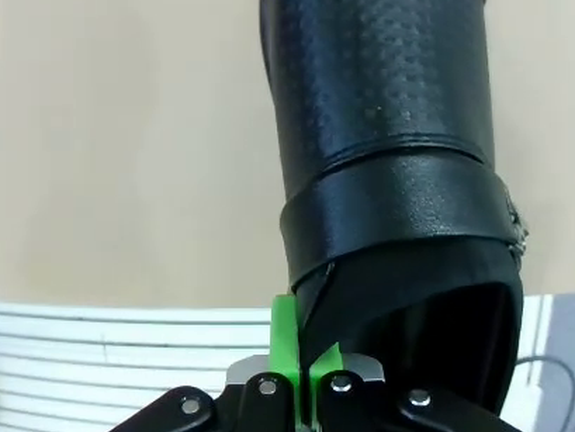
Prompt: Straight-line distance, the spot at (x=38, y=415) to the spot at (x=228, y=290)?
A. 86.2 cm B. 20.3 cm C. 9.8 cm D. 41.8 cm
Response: D

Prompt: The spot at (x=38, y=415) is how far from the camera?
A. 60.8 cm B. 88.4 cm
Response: A

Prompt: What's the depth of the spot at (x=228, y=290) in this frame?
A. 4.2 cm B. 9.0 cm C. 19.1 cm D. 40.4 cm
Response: D

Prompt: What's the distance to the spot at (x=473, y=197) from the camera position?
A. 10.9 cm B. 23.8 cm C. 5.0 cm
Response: A

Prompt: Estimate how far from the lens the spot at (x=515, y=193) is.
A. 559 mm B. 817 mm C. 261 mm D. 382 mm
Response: D

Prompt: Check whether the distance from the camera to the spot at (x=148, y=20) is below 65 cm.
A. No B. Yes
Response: B

